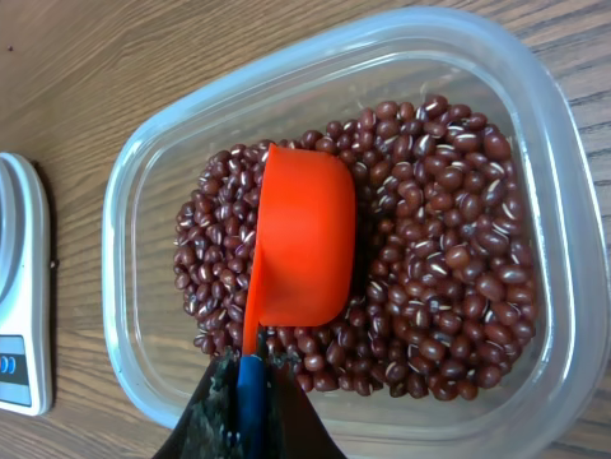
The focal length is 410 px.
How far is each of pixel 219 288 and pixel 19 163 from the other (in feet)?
0.906

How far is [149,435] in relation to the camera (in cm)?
24.4

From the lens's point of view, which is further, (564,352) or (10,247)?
(10,247)

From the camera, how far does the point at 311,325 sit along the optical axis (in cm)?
13.6

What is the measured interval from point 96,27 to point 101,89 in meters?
0.058

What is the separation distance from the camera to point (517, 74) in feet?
0.300

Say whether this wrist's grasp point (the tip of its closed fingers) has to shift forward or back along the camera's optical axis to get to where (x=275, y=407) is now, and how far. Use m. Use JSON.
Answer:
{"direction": "back", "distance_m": 0.026}

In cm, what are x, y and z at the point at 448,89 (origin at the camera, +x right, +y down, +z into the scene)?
(4.1, -4.0, 12.4)

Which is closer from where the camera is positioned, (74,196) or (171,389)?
(171,389)

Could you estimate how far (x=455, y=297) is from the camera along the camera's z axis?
0.122 metres

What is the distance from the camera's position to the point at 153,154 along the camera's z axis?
15.9 cm

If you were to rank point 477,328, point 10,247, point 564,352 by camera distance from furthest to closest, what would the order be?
point 10,247, point 477,328, point 564,352

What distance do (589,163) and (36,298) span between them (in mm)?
345

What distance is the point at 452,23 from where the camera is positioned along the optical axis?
0.324 ft

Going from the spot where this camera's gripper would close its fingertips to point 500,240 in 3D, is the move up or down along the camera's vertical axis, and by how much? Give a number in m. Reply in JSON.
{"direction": "up", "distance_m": 0.032}

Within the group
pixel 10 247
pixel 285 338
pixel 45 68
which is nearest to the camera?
pixel 285 338

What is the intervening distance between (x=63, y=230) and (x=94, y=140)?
78mm

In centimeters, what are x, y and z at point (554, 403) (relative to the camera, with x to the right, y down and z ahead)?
(4.7, 3.3, 8.3)

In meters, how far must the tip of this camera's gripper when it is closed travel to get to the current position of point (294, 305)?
0.034

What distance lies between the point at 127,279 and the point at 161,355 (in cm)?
10.1

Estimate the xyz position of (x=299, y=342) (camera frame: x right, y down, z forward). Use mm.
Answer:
(-2, 38, 140)

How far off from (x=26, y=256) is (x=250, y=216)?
246 millimetres

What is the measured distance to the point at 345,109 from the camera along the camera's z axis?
0.458ft

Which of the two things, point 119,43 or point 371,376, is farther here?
point 119,43

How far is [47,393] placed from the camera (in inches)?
11.63

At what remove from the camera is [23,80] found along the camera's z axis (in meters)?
0.378

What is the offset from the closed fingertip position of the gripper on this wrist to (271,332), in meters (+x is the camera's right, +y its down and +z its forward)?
(-0.002, 0.002, 0.053)
